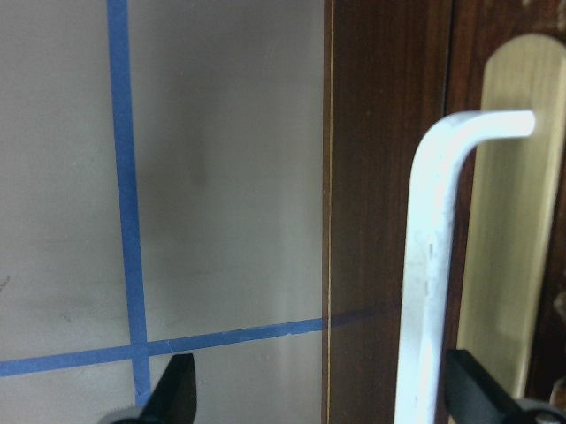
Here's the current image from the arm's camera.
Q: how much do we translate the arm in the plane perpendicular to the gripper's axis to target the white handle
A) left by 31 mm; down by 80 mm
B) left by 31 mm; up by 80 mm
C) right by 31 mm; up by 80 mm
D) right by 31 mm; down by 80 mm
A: C
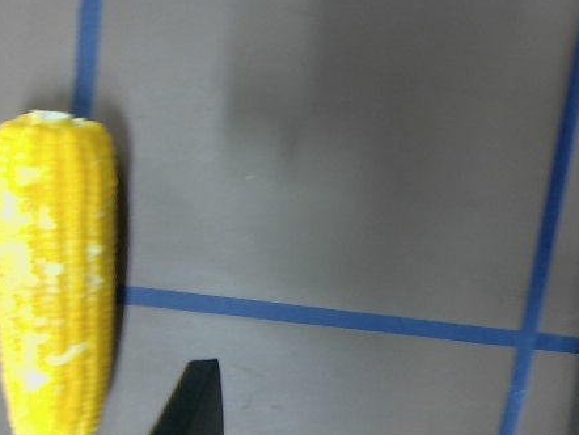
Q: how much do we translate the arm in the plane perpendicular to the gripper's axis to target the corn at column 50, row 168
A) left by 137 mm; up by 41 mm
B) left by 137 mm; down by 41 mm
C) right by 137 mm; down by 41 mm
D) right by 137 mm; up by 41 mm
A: A
